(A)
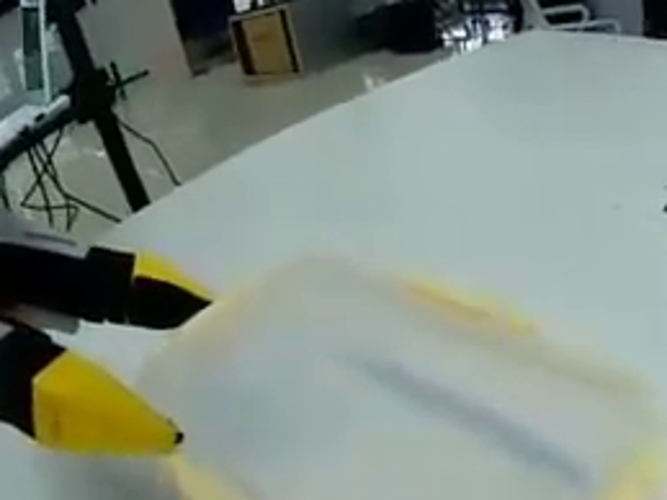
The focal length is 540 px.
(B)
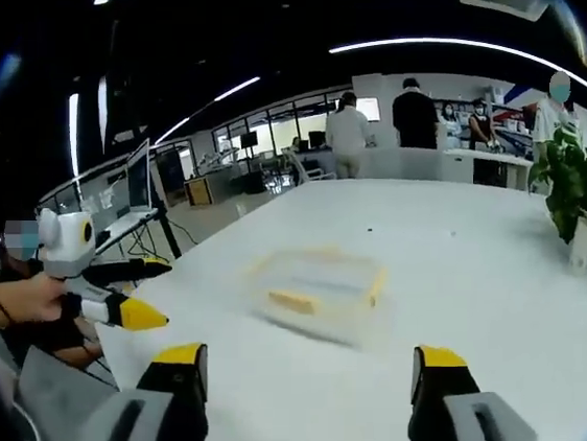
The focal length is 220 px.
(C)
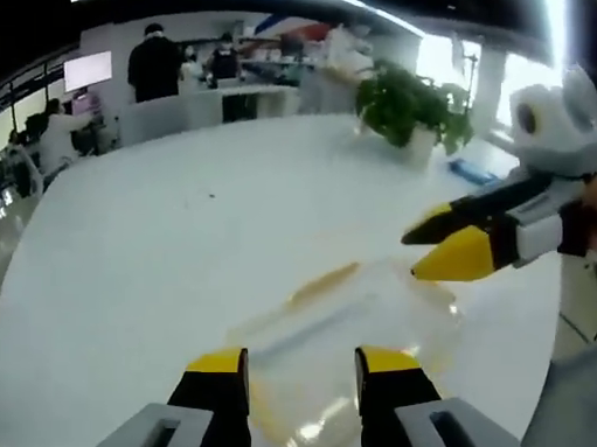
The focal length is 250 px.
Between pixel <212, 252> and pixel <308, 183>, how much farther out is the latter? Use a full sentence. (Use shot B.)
The additional distance from the camera to pixel <308, 183>, beyond pixel <212, 252>, is 23.4 inches.
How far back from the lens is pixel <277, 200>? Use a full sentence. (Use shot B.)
The z-distance from the camera to pixel <277, 200> is 37.1 inches.
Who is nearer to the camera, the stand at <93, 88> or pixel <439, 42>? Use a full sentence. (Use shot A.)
Between the stand at <93, 88> and pixel <439, 42>, the one more in the foreground is the stand at <93, 88>.
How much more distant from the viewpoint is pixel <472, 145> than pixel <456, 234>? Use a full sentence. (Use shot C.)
Taking pixel <456, 234> as the reference, pixel <472, 145> is farther away by 38.7 inches.
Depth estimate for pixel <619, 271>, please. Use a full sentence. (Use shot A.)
From the lens, pixel <619, 271> is about 11.1 inches away.
